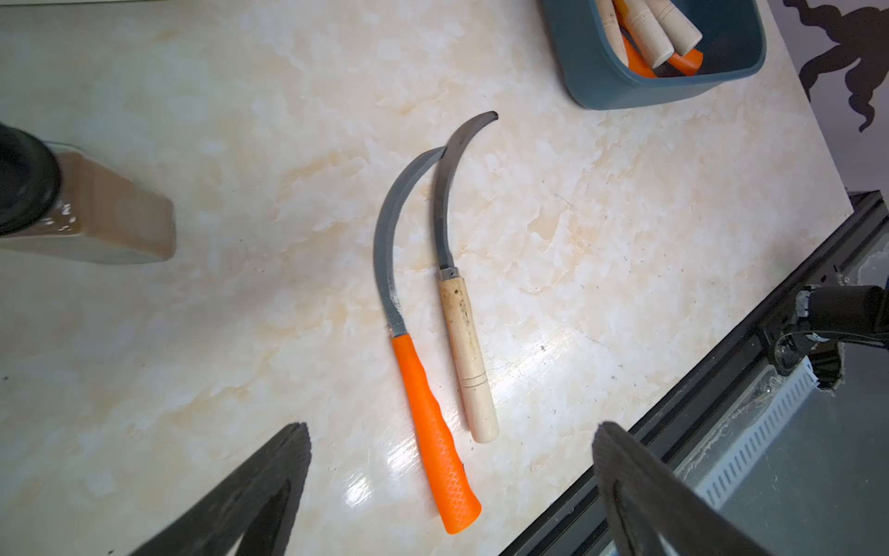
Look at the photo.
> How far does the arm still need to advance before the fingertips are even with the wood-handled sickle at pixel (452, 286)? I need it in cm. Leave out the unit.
15.8
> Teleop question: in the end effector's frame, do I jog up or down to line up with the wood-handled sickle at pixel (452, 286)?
down
